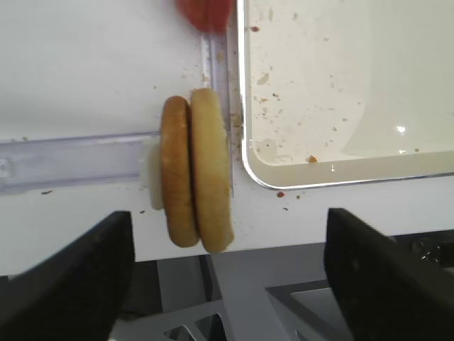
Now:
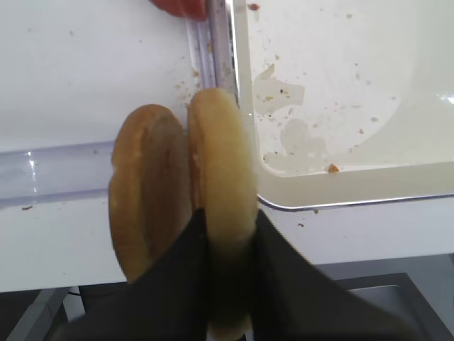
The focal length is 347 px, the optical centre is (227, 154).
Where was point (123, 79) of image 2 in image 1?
[147, 80]
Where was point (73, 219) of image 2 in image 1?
[90, 203]
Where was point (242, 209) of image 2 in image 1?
moved
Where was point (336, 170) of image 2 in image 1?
[315, 161]
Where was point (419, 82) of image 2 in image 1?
[377, 91]
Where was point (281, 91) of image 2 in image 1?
[274, 94]
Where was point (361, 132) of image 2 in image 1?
[335, 130]
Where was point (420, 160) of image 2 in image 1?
[378, 154]
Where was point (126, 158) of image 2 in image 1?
[174, 128]
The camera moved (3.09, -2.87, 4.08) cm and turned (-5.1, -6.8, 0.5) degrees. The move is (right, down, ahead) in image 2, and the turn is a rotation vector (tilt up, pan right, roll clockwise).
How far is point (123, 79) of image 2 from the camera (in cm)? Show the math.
Match in image 1: (147, 80)
Lens distortion: small
Corrected for the turn = (147, 80) rotated by (5.1, 6.8, -0.5) degrees = (187, 49)
Parallax in x = 187 - 123 = 64 px
Pixels from centre = 187 - 227 = -40 px
Depth = (focal length · move right - pixels from centre · move ahead) / parallax = (347 · 3.09 - (-40) · 4.08) / 64 = (1072.23 - (-163.2)) / 64 = 1235.43 / 64 = 19.3 cm
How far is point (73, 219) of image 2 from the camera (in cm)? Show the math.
Match in image 1: (90, 203)
Lens distortion: small
Corrected for the turn = (90, 203) rotated by (5.1, 6.8, -0.5) degrees = (137, 171)
Parallax in x = 137 - 73 = 64 px
Pixels from centre = 137 - 227 = -90 px
Depth = (focal length · move right - pixels from centre · move ahead) / parallax = (347 · 3.09 - (-90) · 4.08) / 64 = (1072.23 - (-367.2)) / 64 = 1439.43 / 64 = 22.5 cm
